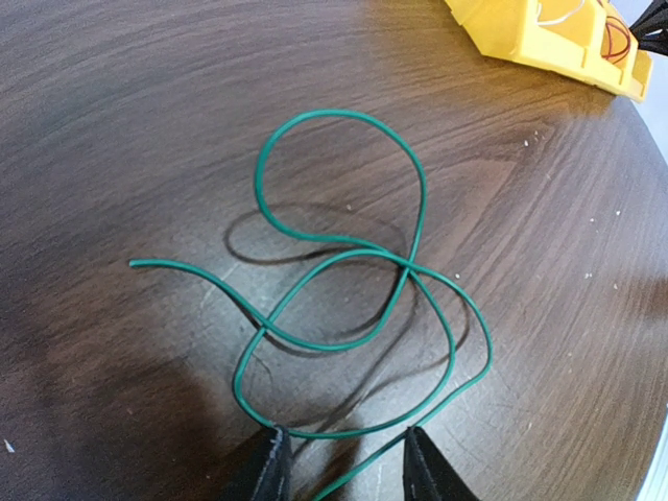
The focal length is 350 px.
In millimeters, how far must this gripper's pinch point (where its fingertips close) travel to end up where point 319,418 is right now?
13

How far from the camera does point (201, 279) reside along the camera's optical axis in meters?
0.101

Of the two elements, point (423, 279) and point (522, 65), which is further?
point (522, 65)

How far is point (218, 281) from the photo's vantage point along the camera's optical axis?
0.334ft

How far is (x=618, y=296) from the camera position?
195 mm

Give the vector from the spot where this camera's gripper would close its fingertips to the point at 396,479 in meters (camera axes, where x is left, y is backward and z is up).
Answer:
(-0.018, -0.012, -0.023)

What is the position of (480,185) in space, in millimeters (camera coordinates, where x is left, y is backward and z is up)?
(-67, -160, 37)

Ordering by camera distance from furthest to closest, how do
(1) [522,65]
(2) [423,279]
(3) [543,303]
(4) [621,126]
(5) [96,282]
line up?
(4) [621,126] → (1) [522,65] → (3) [543,303] → (2) [423,279] → (5) [96,282]

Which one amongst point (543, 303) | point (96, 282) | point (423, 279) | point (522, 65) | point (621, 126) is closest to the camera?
point (96, 282)

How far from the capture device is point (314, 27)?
0.150 m

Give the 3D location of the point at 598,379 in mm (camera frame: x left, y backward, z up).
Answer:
(-153, -163, -71)

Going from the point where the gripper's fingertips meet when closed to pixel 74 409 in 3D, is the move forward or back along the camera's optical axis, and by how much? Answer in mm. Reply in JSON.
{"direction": "back", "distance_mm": 18}

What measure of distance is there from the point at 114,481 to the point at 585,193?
0.979 feet

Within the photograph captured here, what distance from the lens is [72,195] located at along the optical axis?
3.55 inches

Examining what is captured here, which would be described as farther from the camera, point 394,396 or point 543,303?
point 543,303

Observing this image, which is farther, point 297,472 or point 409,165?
point 409,165

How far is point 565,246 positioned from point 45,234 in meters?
0.244

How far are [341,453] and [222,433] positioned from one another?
38mm

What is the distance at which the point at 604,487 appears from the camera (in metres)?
0.146

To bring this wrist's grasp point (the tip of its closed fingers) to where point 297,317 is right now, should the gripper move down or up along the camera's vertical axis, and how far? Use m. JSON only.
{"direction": "up", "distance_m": 0.035}

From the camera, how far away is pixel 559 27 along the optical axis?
0.704 feet

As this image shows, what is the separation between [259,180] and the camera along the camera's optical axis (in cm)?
11.6

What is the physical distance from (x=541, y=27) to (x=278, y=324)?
238mm

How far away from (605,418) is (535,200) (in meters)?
0.141

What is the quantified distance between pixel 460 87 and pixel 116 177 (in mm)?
182

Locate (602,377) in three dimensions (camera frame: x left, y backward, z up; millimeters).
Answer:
(-158, -166, -71)

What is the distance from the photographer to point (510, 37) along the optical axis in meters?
0.175
